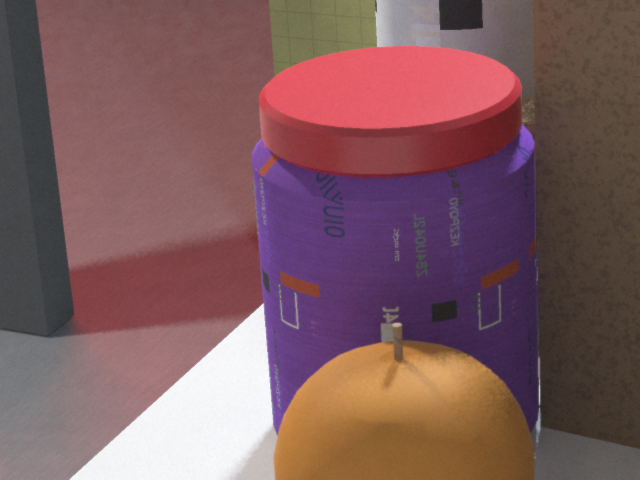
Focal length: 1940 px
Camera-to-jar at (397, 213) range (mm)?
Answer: approx. 546 mm
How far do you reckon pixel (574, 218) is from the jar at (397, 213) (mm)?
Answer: approx. 65 mm
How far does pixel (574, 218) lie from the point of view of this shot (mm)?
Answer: approx. 581 mm
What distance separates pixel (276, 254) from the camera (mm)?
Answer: approx. 574 mm
